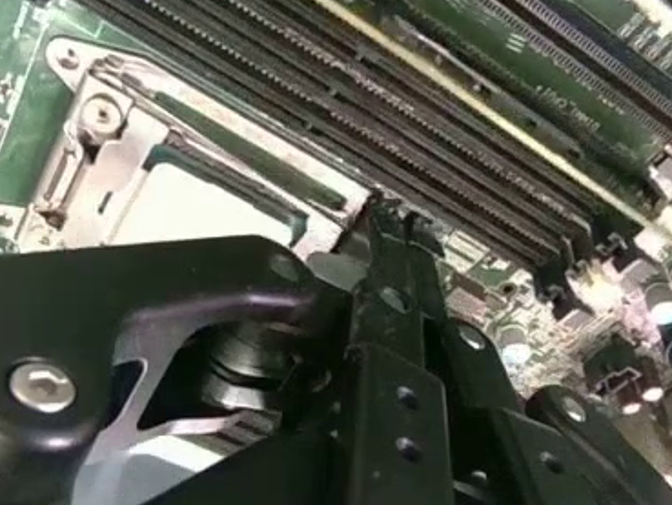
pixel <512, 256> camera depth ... 18.7 cm
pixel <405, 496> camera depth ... 7.3 cm
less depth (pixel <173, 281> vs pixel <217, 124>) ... pixel <173, 281>
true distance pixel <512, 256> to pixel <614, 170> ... 3.3 cm
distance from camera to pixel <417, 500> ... 7.4 cm
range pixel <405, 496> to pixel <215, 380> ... 4.2 cm
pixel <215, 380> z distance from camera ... 10.6 cm
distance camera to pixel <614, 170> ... 17.0 cm
